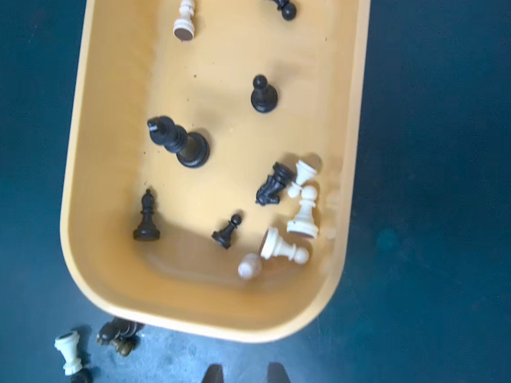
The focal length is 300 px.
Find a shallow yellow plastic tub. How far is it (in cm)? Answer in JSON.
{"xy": [169, 282], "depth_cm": 21.7}
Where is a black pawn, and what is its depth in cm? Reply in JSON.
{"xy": [264, 95], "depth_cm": 21.1}
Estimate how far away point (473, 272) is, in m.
0.199
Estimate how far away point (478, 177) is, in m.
0.201
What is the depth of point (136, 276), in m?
0.208
